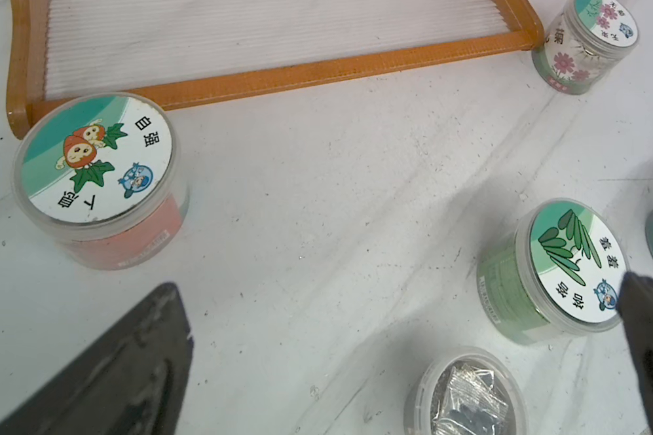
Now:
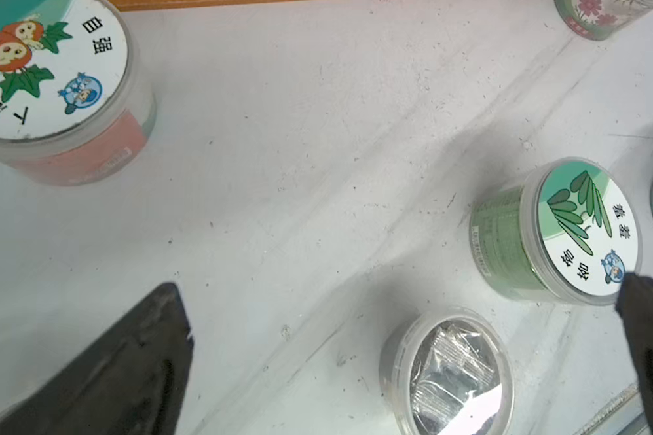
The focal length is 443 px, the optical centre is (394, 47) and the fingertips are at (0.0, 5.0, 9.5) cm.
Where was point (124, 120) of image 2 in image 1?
[167, 202]
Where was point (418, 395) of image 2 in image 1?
[440, 433]
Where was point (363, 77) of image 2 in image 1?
[367, 148]
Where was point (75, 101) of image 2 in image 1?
[132, 187]
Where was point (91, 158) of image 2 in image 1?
[138, 241]
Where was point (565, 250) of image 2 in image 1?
[559, 282]
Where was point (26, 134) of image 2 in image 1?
[94, 217]
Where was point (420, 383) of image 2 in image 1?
[441, 421]
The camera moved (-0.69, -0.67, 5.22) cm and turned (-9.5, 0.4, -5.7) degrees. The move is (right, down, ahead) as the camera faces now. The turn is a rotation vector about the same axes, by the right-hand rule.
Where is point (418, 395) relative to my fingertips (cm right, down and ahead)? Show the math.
In image 1: (440, 433)
Lens distortion: small
With the camera's turn undone = (440, 433) rotated by (9.5, -0.4, 5.7) degrees = (401, 321)
Disparity in y = 321 - 395 = -74 px
Pixels from centre = 321 - 47 = 274 px
Depth = (focal length * move down - pixels from centre * move ahead) / disparity = (443 * (-0.67) - 274 * 5.22) / (-74) = (-296.81 - 1430.28) / (-74) = -1727.09 / (-74) = 23.3 cm
Right of the camera ~ 1.3 cm
Down from the camera ~ 17.2 cm
Offset = (right, down, depth) - fingertips = (1.3, 17.2, 23.3) - (0.0, 5.0, 9.5) = (1.3, 12.2, 13.8) cm
Is that point where the fingertips would close? no
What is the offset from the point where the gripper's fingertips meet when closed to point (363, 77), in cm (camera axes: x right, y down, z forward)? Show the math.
In image 1: (367, 148)
Lens distortion: small
With the camera's turn undone = (367, 148) rotated by (9.5, -0.4, 5.7) degrees = (358, 70)
Disparity in y = 70 - 77 = -7 px, too small to triangulate
Depth by eye ~ 35.6 cm
Right of the camera = (x - centre x) * depth / focal length = (363 - 394) * 35.6 / 443 = -2.5 cm
Down from the camera = (y - centre y) * depth / focal length = (77 - 47) * 35.6 / 443 = 2.4 cm
Offset = (right, down, depth) - fingertips = (-2.5, 2.4, 35.6) - (0.0, 5.0, 9.5) = (-2.5, -2.6, 26.1) cm
Is that point where the fingertips would close? no
